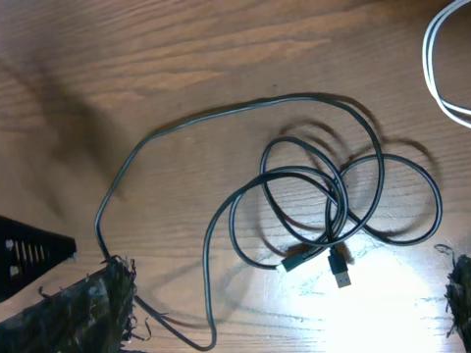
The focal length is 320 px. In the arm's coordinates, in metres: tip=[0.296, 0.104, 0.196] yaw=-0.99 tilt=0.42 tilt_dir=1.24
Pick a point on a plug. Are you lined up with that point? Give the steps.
Plug: at (336, 259)
Spot straight below the gripper: (343, 192)
Error right in the image ≈ -0.005 m
Error up in the image ≈ -0.064 m
Image right, in the arm's axes = (cos(yaw), sin(yaw)) = (cos(-0.99), sin(-0.99)) = (0.549, -0.836)
Image up, in the arm's axes = (-sin(yaw), cos(yaw)) = (0.836, 0.549)
Move = error right × image right + error up × image up = -0.005 × (0.549, -0.836) + (-0.064) × (0.836, 0.549) = (-0.056, -0.031) m
Target = tip + move = (0.296, 0.104) + (-0.056, -0.031) = (0.240, 0.073) m
Distance to move = √((-0.056)² + (-0.031)²) = 0.064 m
Lined up (within 0.02 m)? 0.064 ≥ 0.02, so no
